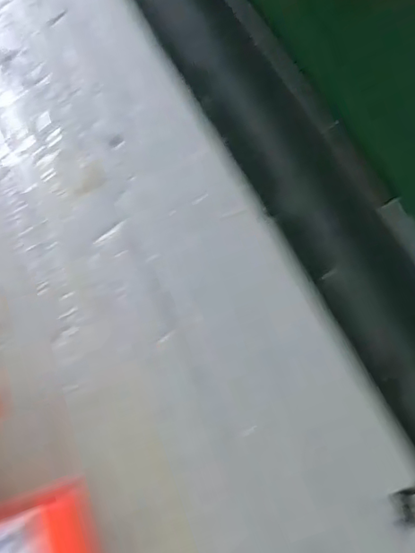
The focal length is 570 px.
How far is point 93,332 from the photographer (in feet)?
1.043

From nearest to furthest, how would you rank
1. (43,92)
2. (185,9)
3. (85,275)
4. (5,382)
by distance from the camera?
(5,382)
(85,275)
(43,92)
(185,9)

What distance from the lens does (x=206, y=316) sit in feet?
1.097

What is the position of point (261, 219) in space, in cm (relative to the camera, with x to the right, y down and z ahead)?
(3.2, -3.8, 36.7)

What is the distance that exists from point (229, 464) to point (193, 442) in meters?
0.020

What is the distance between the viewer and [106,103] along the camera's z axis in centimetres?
37.1

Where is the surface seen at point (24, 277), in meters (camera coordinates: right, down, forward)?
(-0.105, 0.001, 0.319)

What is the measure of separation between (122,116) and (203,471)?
0.218 metres

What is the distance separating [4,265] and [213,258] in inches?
4.87

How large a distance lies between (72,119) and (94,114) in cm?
1.6

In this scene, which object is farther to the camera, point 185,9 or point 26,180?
point 185,9

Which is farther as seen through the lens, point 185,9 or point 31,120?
point 185,9

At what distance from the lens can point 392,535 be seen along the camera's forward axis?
0.316 meters

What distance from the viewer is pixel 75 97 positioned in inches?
14.53

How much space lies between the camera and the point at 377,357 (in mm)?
352

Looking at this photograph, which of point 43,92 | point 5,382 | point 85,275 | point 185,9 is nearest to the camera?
point 5,382

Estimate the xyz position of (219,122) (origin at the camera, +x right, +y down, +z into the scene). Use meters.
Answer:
(0.008, -0.107, 0.385)

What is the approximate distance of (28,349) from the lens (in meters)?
0.305

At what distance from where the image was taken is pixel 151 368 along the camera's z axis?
0.318 m

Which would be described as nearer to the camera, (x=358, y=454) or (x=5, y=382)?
(x=5, y=382)

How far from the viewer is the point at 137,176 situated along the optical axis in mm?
356

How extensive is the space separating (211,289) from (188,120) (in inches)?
4.73

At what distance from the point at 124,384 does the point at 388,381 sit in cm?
14.6
